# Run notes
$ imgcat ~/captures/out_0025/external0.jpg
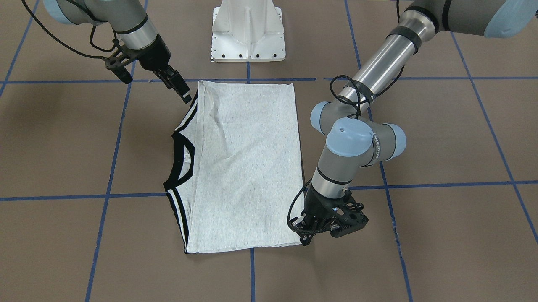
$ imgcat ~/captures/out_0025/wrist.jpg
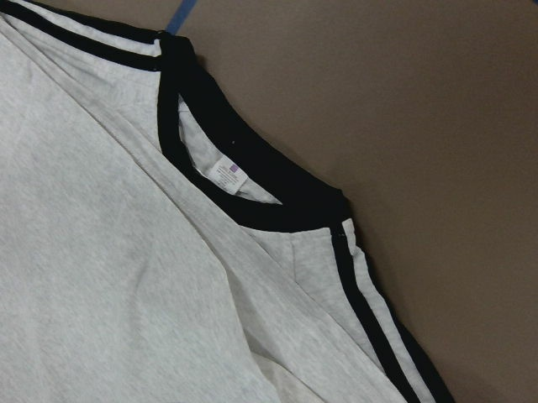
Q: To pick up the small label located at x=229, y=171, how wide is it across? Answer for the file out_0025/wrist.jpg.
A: 2.8 cm
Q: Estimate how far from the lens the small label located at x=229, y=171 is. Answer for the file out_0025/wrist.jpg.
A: 29.2 cm
